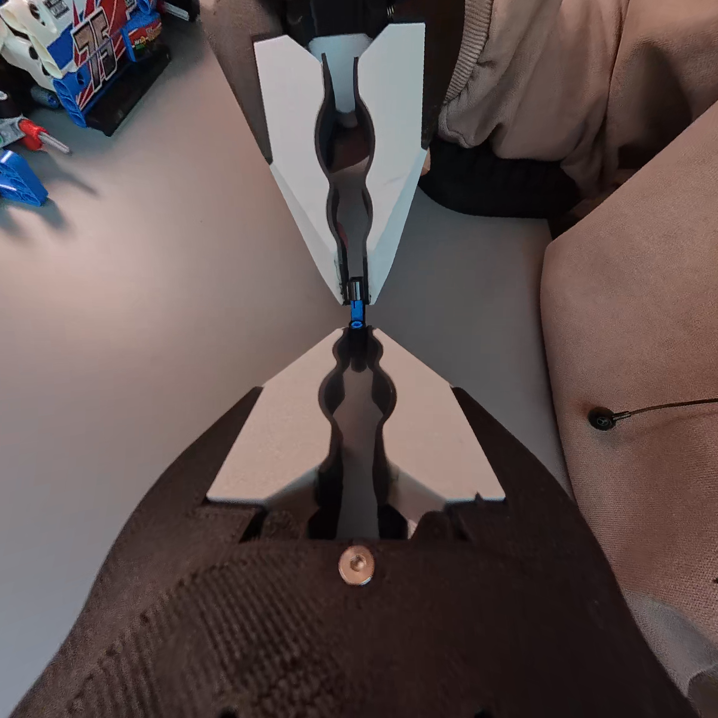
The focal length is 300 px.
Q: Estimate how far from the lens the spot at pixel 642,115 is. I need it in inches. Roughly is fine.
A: The spot at pixel 642,115 sits about 9 in away.
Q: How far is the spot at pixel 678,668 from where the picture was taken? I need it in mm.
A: It's about 145 mm away.
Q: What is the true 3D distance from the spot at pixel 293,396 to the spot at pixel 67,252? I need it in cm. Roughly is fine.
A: Approximately 15 cm.
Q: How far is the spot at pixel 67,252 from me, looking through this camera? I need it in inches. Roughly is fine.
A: Roughly 6 in from the viewpoint.
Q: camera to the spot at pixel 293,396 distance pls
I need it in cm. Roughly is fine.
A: About 9 cm from the camera.
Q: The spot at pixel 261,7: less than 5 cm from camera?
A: No
